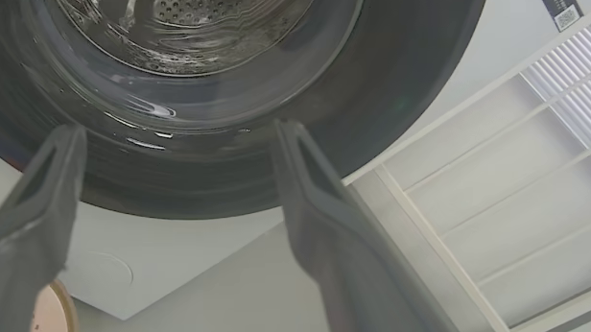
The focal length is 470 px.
**Question:** From the camera's point of view, is the spot at (62, 99) or the white slatted rack at pixel (549, 175) farther away?
**Answer:** the white slatted rack at pixel (549, 175)

**Question:** 0.9 m: is the spot at (390, 201) farther than that from the camera?
**Answer:** yes

**Question:** how far is the spot at (559, 277) from the white slatted rack at pixel (549, 175) in real life
Roughly is fine.
**Answer:** 0.4 m

**Question:** More than 0.72 m between the camera and the spot at (5, 97)?
**Answer:** no

**Question:** What is the depth value of the spot at (526, 273)? Roughly is fine.
**Answer:** 2.0 m

**Question:** i need the depth for the spot at (506, 271)
Roughly is fine.
**Answer:** 2.0 m

**Question:** Please report the distance between the lens and the spot at (559, 277). Roughly is fine.
**Answer:** 2.0 m

